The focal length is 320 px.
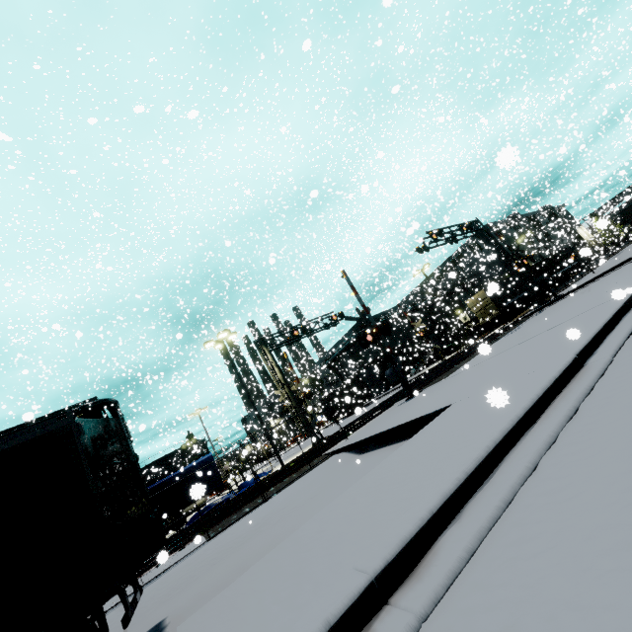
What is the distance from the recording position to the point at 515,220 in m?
64.8

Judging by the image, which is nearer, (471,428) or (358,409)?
(471,428)

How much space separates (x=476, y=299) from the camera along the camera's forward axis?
1358 inches

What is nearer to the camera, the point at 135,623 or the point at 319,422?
the point at 135,623

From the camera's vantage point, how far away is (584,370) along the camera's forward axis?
4953 millimetres

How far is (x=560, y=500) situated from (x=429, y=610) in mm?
1367

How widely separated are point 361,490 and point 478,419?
2.17 metres

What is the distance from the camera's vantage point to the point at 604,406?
3.63 m

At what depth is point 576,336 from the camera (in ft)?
9.16

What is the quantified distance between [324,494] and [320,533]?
16.5ft

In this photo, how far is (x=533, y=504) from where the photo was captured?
2.69 meters

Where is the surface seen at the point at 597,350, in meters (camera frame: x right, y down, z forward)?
(5.00, 0.60, 5.61)

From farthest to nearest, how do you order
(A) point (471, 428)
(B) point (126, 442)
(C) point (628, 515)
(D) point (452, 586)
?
1. (B) point (126, 442)
2. (A) point (471, 428)
3. (D) point (452, 586)
4. (C) point (628, 515)

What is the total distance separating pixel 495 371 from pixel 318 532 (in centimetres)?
642

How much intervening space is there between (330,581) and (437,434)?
3.45m

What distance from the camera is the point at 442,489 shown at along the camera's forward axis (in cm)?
321

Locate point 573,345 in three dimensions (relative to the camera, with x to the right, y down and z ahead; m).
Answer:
(4.84, 0.55, 5.95)

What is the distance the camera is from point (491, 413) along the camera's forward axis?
4.95 metres

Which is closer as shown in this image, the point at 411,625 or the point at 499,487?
the point at 411,625

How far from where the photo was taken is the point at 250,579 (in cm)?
409

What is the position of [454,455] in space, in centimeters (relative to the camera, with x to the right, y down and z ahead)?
(178, 179, 405)

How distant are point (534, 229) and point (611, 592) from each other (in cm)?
7581

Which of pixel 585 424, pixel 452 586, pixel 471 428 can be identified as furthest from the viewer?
pixel 471 428
